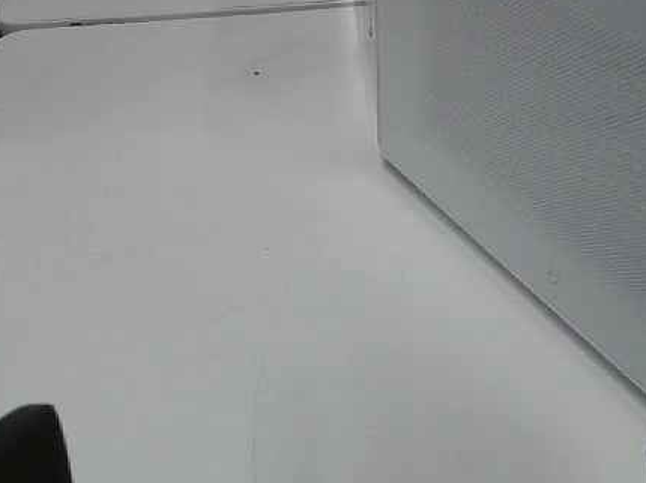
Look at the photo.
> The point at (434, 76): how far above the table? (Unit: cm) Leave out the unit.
10.2
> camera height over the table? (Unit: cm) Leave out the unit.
35.4
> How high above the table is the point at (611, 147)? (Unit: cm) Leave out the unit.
13.4
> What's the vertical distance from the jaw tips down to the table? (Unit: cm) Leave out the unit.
24.2
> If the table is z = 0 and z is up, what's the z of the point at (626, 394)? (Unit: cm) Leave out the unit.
0.0
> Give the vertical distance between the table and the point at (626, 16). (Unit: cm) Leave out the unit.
19.3
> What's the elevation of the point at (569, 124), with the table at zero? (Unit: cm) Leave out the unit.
13.1
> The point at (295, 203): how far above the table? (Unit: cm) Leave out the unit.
0.0
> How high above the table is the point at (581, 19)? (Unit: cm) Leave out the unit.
18.2
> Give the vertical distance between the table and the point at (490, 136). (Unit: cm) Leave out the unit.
9.2
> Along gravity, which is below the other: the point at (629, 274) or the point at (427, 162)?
point at (427, 162)
